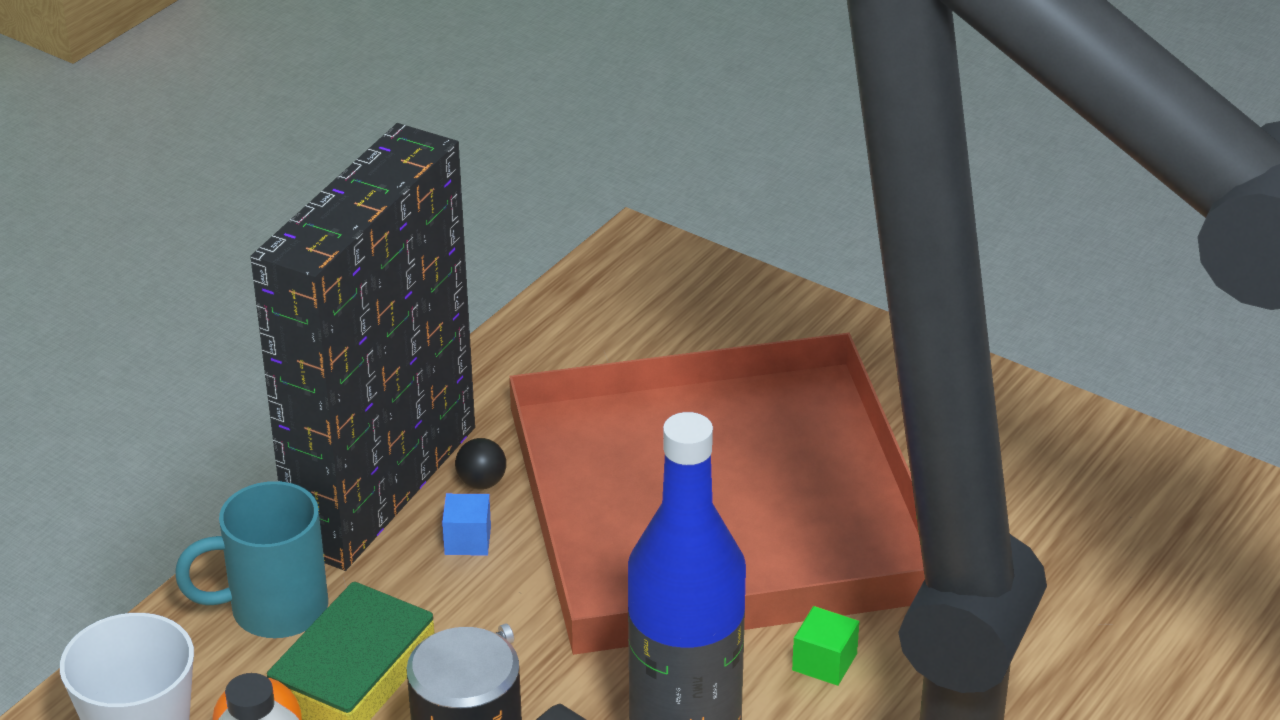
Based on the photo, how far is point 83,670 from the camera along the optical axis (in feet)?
5.70

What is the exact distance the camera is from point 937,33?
1337 mm

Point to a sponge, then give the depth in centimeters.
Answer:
(353, 654), 178.4 centimeters

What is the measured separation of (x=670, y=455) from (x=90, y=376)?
207.7 cm

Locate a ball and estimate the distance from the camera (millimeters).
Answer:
[480,463], 1945 millimeters

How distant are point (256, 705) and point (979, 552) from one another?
18.19 inches

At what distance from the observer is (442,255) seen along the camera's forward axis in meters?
1.89

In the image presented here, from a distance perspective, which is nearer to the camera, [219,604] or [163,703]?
[163,703]

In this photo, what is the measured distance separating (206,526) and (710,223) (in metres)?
0.94

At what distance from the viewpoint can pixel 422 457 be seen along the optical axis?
1.96m

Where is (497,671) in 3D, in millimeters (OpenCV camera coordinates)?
(-93, 204, 1663)

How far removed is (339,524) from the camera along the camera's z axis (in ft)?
6.13

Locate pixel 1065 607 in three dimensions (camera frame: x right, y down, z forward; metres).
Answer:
(0.312, 0.182, 1.866)

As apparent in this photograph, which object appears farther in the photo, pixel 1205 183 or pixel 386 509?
pixel 386 509

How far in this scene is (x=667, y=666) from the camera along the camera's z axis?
1637 mm

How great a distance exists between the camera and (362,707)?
1.76m

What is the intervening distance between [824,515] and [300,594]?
15.94 inches

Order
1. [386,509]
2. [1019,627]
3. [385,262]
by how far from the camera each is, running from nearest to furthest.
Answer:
[1019,627], [385,262], [386,509]

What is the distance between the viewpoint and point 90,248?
3.72 metres
